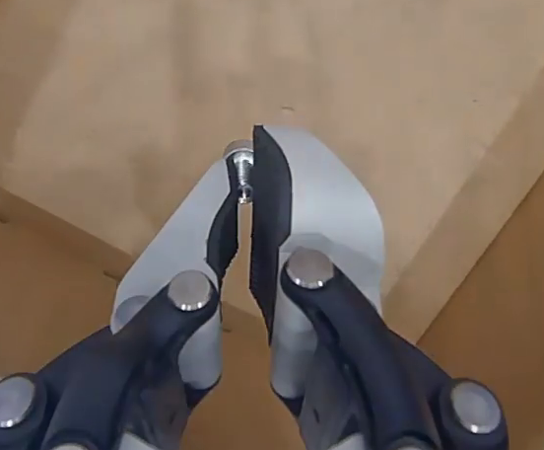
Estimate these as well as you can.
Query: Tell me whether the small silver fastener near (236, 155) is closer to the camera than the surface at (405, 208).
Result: yes
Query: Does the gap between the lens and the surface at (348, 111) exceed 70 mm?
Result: yes
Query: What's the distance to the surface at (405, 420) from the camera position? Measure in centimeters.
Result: 6.9 cm
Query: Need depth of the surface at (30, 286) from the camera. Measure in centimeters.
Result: 15.9 cm
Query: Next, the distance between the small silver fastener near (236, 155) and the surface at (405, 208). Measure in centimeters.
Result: 9.2 cm
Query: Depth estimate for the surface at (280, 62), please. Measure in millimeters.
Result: 163 mm
